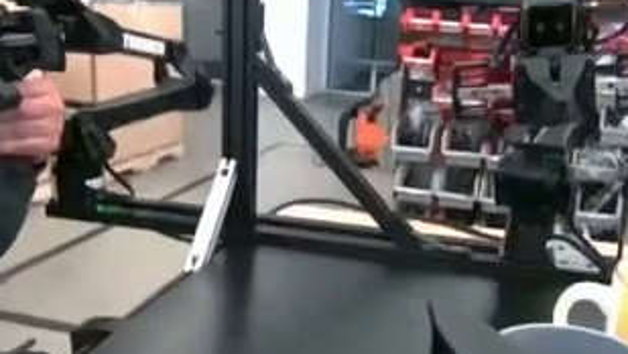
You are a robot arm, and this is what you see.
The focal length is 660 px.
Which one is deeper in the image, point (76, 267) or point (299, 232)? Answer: Point (76, 267) is deeper.
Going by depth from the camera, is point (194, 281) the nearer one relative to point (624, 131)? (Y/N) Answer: Y
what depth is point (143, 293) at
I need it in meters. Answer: Close to 2.42 m.
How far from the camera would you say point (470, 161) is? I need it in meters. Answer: 2.11 m.
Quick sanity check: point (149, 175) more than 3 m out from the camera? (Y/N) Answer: Y
